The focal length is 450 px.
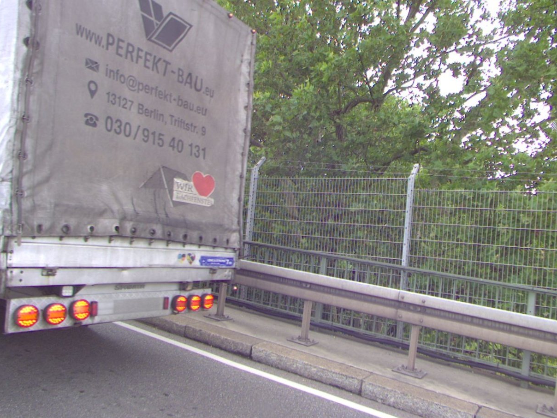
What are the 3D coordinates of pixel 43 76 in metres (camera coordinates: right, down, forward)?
(-1.43, -0.78, 2.89)

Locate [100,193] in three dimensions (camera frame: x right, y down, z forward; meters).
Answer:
(-1.26, -0.11, 3.32)

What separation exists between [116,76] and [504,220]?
5.00 m

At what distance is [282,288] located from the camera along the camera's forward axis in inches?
214

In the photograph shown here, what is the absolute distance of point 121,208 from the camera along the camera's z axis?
3384 millimetres

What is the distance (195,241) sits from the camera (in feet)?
13.2

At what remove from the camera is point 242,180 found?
4.54 metres

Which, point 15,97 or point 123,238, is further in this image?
point 123,238

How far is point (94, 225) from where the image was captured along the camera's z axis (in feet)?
10.5

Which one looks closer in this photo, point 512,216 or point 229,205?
point 229,205

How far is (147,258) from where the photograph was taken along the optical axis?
355cm

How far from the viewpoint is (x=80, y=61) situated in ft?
10.4

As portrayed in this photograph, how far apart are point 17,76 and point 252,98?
226cm

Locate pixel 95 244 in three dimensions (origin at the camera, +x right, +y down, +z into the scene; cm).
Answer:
(-126, 24, 321)

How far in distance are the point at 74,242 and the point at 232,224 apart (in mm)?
1584

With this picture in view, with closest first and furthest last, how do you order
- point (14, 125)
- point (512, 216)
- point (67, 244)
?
point (14, 125)
point (67, 244)
point (512, 216)

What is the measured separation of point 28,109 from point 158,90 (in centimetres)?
113

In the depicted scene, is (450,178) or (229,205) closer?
(229,205)

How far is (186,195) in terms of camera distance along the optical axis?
402 centimetres

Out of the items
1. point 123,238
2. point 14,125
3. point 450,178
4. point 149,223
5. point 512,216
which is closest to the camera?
point 14,125

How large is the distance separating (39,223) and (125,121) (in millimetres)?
952

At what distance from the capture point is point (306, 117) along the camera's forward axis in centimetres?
759

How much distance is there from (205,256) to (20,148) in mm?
1729
